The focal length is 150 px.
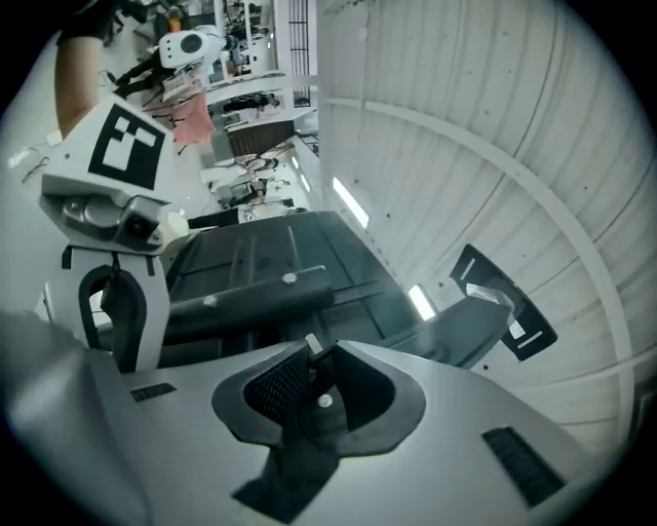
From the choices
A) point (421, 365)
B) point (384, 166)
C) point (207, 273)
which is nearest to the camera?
point (421, 365)

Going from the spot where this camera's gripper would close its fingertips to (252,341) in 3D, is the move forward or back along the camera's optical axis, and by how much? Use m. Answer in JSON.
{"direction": "forward", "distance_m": 0.055}

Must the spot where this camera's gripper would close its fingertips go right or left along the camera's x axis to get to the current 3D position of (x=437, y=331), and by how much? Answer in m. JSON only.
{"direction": "right", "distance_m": 0.138}

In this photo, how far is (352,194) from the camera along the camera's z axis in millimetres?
2169

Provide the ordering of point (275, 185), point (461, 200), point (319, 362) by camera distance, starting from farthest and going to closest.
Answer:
point (275, 185) → point (461, 200) → point (319, 362)

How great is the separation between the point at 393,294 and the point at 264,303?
0.288 meters

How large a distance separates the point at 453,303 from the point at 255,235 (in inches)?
75.74

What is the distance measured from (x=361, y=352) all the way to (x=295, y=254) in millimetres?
225

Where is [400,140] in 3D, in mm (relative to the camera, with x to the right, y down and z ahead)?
(857, -1418, 1381)

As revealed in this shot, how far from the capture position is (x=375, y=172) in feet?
6.694

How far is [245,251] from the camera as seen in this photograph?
11.23 inches

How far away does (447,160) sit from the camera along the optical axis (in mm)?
1011

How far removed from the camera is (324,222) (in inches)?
22.48

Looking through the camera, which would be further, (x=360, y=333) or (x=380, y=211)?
(x=380, y=211)

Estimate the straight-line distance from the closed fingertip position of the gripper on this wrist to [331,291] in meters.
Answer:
0.064

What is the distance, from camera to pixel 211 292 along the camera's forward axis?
12.22 inches

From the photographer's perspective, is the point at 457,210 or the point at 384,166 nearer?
the point at 457,210

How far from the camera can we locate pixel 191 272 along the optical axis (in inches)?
13.94

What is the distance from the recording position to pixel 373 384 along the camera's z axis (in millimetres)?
63

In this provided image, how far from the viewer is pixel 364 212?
6.391 ft

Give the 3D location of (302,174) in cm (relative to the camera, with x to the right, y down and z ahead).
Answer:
(-93.0, -368.3, 572.7)

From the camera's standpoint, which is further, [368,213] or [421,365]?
[368,213]

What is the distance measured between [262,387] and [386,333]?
0.253 metres

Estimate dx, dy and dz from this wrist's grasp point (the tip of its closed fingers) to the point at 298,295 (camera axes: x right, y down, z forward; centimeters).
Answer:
(-2.1, -2.2, 5.1)

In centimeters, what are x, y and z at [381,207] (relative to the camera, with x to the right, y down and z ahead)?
(85.0, -88.3, 220.2)

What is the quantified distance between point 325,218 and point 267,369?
0.587 m

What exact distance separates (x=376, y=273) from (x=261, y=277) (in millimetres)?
274
